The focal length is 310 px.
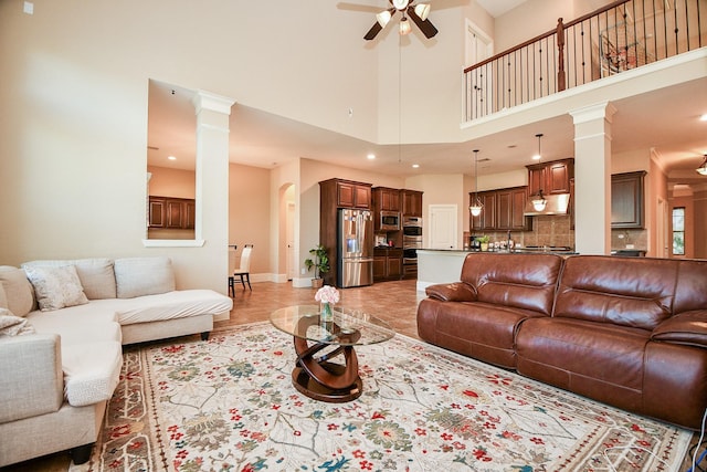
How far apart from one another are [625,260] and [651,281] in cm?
24

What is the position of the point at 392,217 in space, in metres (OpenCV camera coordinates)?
(1.09, -0.52, 8.64)

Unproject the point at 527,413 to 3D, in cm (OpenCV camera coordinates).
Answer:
(112, 114, 199)

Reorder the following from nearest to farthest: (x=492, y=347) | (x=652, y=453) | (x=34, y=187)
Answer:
1. (x=652, y=453)
2. (x=492, y=347)
3. (x=34, y=187)

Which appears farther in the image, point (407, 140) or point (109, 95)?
point (407, 140)

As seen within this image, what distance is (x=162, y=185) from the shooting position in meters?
8.34

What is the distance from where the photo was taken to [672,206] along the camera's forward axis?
29.0 ft

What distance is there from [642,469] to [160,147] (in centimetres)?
823

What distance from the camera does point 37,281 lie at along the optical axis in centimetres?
279

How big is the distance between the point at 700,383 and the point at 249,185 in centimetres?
840

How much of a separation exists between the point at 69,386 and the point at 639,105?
6554 millimetres

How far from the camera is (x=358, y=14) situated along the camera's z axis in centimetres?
612

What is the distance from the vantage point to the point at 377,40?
6445 millimetres

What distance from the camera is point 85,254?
11.6ft

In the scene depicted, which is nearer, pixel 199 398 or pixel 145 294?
pixel 199 398

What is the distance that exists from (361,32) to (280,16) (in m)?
1.93

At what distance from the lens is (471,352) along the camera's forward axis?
2830 mm

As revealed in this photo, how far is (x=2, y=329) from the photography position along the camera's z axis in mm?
1516

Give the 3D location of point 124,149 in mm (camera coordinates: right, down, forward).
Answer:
(-2758, -1037, 3736)

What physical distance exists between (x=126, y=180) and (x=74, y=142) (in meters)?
0.61

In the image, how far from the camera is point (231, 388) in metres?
2.31

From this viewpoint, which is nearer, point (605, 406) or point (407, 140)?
point (605, 406)

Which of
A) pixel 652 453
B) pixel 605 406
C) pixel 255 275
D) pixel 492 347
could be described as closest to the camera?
pixel 652 453
